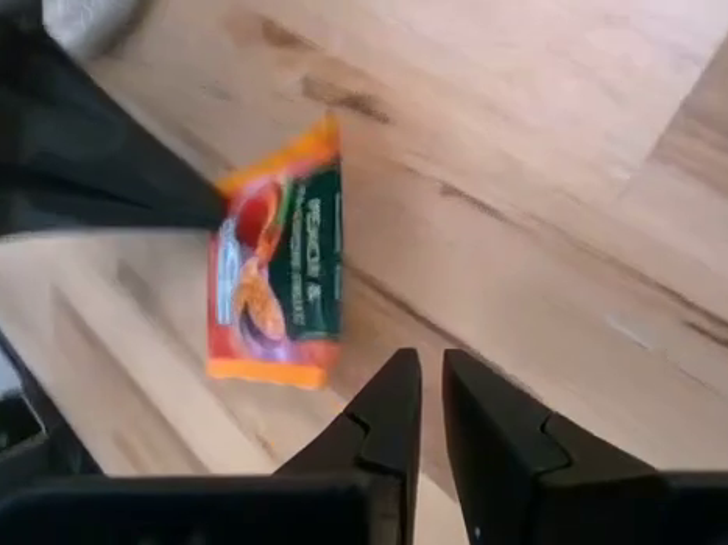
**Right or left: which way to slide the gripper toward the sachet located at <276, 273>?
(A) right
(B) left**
(B) left

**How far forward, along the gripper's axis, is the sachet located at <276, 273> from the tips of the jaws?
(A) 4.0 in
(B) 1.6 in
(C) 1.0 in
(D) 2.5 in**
(B) 1.6 in

